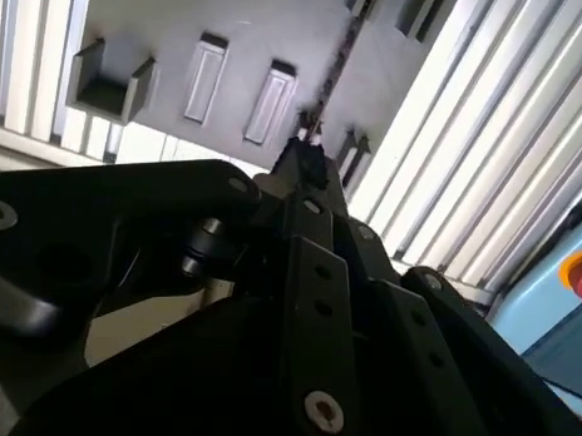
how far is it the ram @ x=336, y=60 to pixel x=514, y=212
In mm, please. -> 185
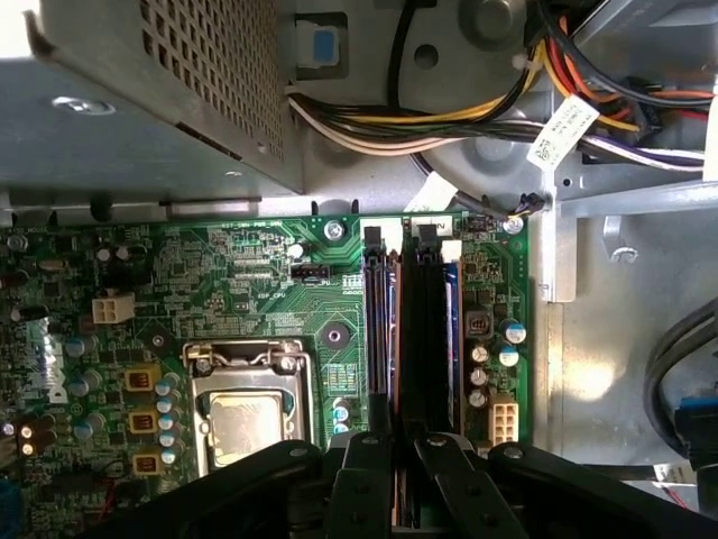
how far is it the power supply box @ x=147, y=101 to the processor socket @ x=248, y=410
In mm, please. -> 152
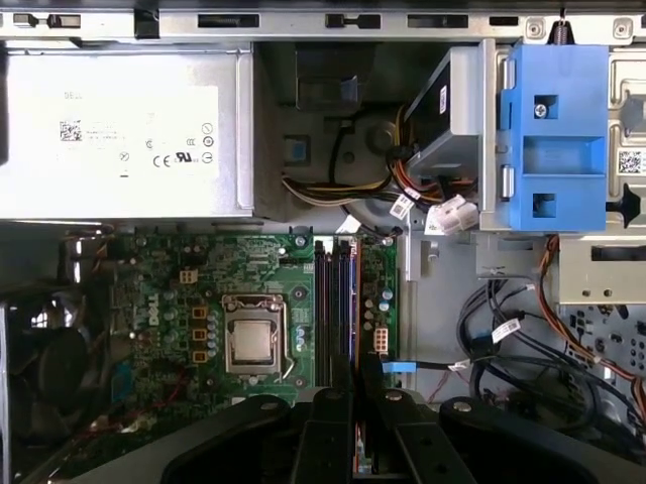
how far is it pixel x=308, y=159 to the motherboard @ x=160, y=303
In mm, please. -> 173
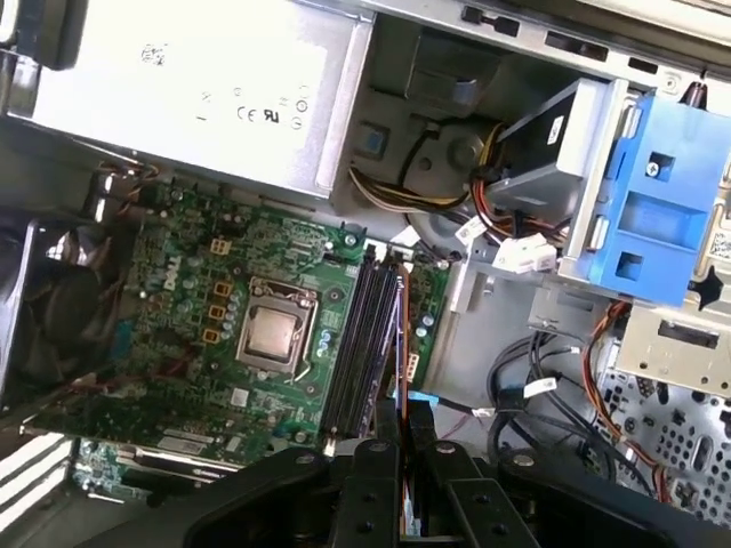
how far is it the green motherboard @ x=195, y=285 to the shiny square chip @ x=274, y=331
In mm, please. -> 69
